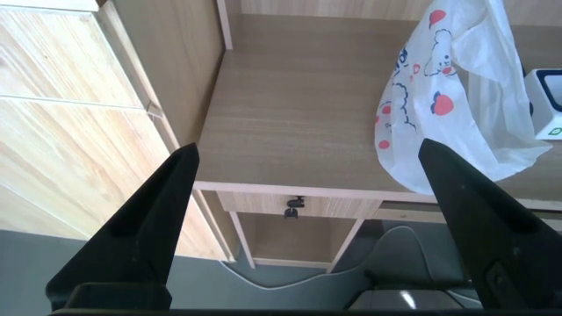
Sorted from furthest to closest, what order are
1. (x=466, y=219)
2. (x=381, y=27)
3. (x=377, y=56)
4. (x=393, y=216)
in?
(x=381, y=27)
(x=377, y=56)
(x=393, y=216)
(x=466, y=219)

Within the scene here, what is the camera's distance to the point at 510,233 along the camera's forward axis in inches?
3.13

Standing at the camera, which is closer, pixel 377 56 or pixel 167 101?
pixel 167 101

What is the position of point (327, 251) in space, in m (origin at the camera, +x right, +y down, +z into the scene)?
(0.164, 0.292, 1.000)

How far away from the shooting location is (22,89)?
37.7cm

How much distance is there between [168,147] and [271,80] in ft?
0.809

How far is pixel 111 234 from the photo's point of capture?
0.082m

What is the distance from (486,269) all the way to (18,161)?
2.379 feet

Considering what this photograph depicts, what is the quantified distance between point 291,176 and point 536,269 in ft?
1.280

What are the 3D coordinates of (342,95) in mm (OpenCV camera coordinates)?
(119, -136, 561)

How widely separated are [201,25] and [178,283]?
89.6cm

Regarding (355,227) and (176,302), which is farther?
(176,302)

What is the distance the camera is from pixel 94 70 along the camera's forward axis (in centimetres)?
33.5

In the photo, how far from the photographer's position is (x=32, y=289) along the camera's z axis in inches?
41.77

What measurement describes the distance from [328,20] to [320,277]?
84.1 cm

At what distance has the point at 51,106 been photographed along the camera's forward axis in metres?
0.399

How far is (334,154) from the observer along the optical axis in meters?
0.483

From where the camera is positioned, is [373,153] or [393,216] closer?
[373,153]

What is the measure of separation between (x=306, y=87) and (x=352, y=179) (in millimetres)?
219

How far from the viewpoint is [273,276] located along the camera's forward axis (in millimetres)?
1069

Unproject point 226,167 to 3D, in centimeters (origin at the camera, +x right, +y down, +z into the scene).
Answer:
(-8.4, 0.2, 46.7)

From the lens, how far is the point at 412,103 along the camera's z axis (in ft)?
1.353

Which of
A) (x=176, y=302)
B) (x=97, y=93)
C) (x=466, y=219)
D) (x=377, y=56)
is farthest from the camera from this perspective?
(x=176, y=302)
